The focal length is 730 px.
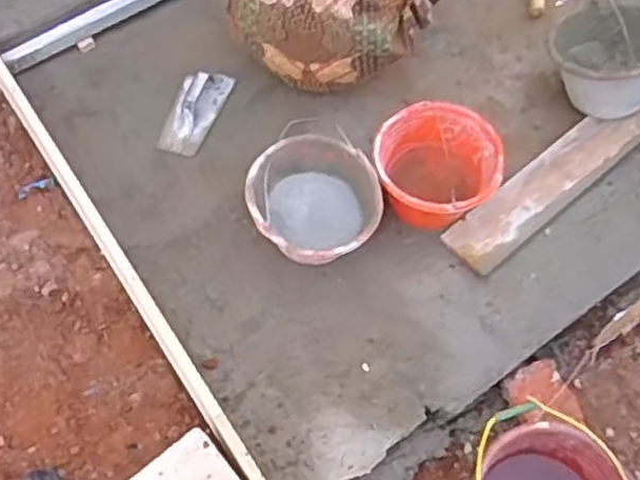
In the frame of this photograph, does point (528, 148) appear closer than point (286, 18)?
No

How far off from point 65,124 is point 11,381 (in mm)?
550

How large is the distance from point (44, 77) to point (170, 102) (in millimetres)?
297

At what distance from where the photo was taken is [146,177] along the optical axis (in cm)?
153.0

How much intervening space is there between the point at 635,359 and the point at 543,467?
1.217 feet

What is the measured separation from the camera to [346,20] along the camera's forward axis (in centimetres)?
136.7

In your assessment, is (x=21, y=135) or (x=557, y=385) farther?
(x=21, y=135)

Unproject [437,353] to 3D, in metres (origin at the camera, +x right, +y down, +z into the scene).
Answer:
(0.218, 0.209, 1.367)

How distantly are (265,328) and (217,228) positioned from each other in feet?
0.745

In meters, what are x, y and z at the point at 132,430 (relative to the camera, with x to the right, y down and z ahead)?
(-0.350, 0.353, 1.385)

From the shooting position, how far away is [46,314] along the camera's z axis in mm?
1478

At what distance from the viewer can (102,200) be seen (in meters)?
1.495

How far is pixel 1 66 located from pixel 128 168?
14.30 inches

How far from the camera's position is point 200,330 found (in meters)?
1.391

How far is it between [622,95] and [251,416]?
101.6cm

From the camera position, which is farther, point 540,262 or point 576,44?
point 576,44

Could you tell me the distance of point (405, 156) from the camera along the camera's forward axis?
1.479 metres

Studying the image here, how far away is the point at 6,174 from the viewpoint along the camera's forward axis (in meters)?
1.620

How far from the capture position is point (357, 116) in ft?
5.340

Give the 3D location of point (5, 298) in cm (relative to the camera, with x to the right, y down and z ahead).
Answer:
(-63.5, 11.7, 149.2)

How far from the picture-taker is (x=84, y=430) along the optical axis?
137.6 cm
